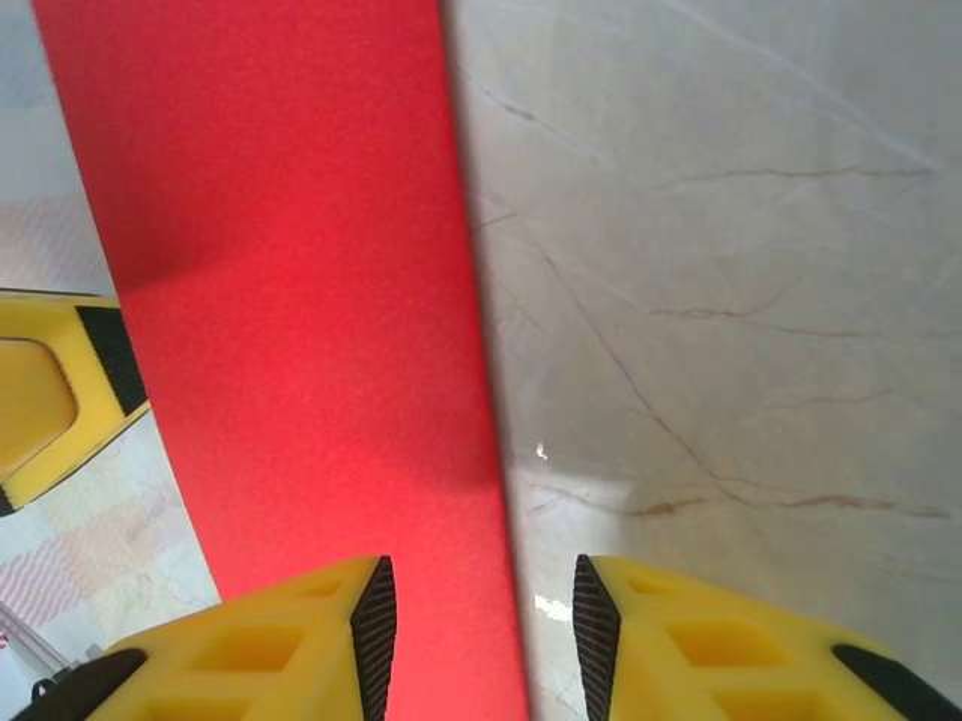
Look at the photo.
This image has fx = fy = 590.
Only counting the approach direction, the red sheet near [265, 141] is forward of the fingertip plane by 4.1 cm.
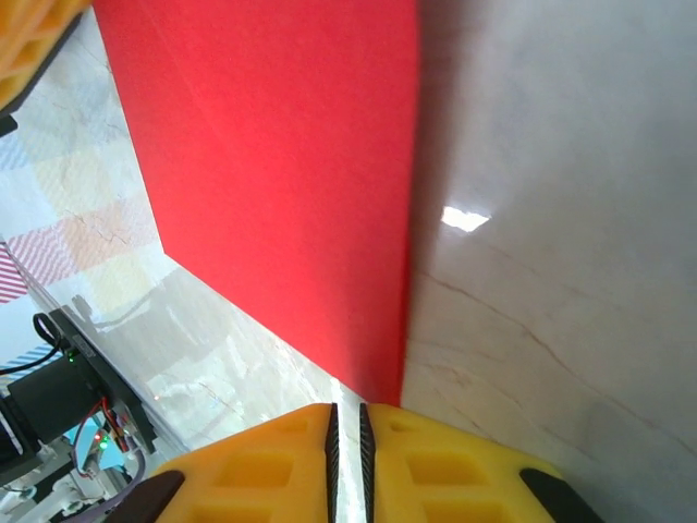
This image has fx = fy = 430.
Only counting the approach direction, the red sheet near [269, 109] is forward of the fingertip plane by 0.8 cm.
